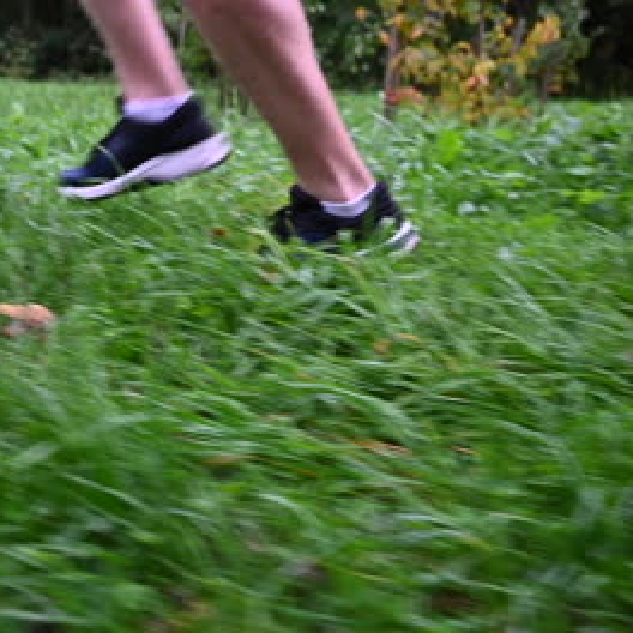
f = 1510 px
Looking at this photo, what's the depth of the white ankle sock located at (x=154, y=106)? 239 cm
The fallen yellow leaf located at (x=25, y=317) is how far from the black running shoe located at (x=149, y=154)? 45 cm
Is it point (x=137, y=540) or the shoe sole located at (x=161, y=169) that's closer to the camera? point (x=137, y=540)
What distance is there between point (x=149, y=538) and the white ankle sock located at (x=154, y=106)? 97 cm
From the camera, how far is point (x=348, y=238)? 233 cm
